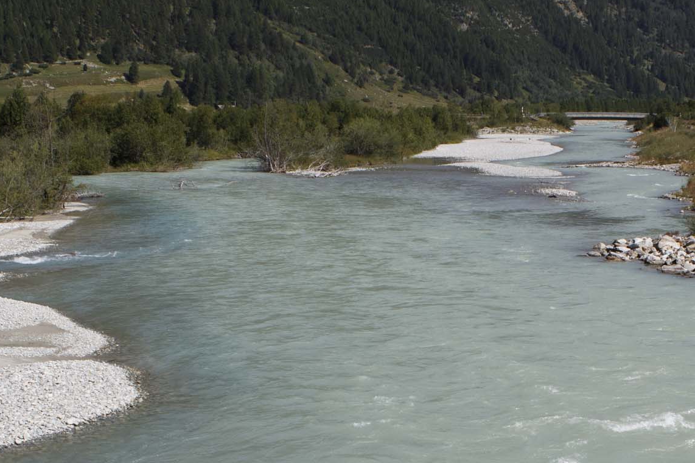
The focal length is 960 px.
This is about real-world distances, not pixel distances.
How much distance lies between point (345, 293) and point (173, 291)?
14.9 feet

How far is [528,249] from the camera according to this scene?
31.6 meters

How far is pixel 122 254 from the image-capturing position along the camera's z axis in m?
31.4

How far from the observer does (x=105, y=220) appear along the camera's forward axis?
4058cm

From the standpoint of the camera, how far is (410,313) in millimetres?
22257

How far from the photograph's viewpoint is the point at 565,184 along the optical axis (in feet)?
186

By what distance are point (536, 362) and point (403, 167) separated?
179 ft

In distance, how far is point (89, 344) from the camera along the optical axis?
757 inches

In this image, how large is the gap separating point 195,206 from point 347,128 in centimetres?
3380

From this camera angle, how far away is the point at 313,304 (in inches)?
919

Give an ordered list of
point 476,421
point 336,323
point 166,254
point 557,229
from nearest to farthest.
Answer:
point 476,421 < point 336,323 < point 166,254 < point 557,229

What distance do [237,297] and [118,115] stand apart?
5271 centimetres

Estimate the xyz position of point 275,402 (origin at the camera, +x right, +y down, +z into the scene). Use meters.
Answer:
(-1.19, 2.80, 15.75)

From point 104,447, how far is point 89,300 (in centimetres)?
1067

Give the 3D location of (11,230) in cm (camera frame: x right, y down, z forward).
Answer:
(-1291, -2, 3656)

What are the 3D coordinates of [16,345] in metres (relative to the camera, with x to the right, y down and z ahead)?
(-6.53, 2.25, 18.71)

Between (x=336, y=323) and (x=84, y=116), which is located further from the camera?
(x=84, y=116)

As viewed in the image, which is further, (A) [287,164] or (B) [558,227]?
(A) [287,164]

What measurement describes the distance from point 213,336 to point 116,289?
6.11 m

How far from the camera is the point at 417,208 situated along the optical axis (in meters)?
44.4

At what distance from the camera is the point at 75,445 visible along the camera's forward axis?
45.1 ft

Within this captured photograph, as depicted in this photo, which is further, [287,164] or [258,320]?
[287,164]

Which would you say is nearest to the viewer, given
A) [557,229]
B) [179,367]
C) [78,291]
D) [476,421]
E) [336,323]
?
[476,421]
